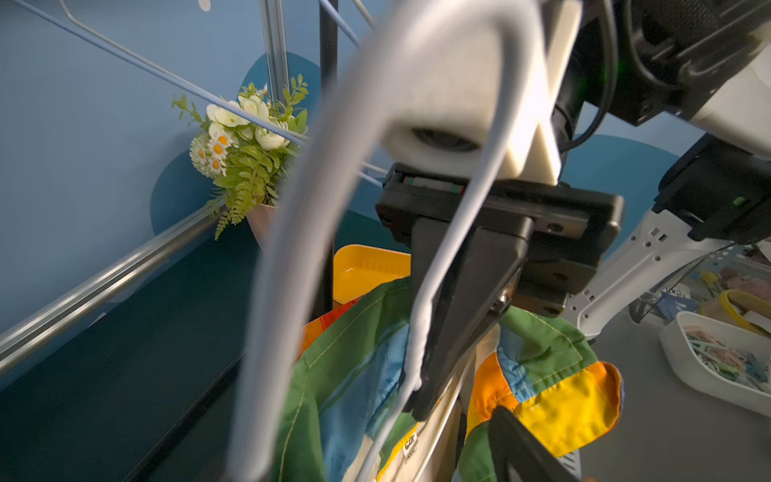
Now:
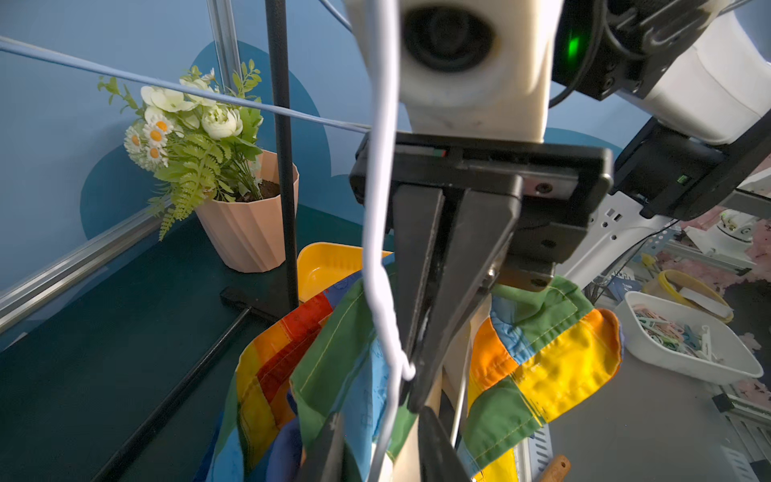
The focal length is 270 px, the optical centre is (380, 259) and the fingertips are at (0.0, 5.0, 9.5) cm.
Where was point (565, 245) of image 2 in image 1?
[575, 279]
